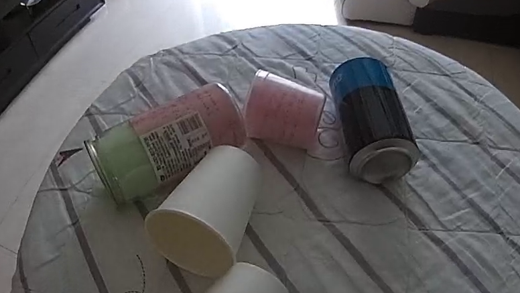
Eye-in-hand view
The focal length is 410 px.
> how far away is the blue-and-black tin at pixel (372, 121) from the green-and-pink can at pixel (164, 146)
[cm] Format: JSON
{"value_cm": 17.3}
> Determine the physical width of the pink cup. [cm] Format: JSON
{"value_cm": 6.6}
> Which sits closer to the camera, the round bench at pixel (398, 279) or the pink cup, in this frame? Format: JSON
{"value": "round bench"}
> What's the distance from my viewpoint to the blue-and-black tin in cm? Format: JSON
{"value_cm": 33.5}
